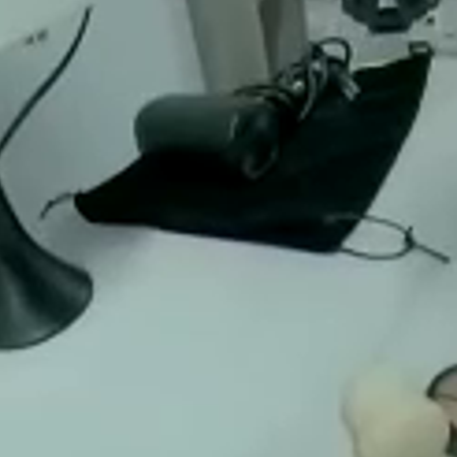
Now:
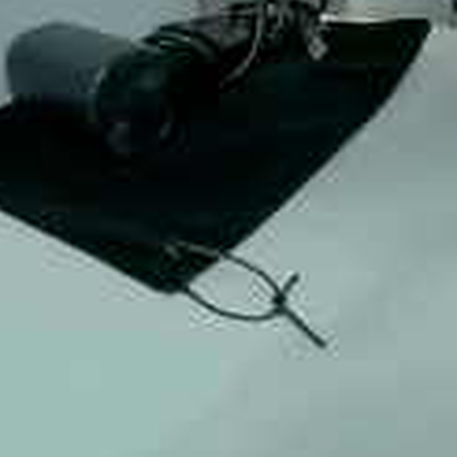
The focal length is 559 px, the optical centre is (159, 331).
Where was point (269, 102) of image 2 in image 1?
[329, 131]
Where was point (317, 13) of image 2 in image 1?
[346, 64]
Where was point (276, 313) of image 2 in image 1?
[409, 249]
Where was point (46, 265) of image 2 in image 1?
[227, 258]
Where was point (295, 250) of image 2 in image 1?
[399, 218]
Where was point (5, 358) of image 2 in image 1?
[230, 315]
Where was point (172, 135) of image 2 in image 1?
[278, 164]
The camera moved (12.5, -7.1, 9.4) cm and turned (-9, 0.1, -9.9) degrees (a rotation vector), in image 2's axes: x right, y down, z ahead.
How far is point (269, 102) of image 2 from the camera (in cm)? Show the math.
Match in image 1: (329, 131)
Lens distortion: too large to triangulate
Depth ≈ 38.0 cm
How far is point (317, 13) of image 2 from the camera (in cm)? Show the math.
Match in image 1: (346, 64)
Lens distortion: too large to triangulate
Depth ≈ 42.0 cm
